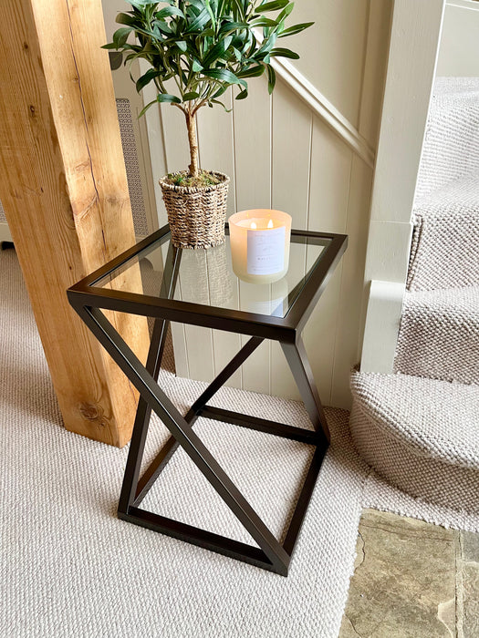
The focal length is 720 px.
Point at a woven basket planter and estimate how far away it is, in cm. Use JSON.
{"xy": [196, 212], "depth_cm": 117.1}
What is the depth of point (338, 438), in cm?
148.9
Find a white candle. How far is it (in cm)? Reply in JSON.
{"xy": [260, 244], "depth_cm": 109.9}
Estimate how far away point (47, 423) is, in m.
1.573
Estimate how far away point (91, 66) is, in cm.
122.1
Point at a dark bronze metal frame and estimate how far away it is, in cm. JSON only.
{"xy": [180, 423], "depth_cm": 117.4}
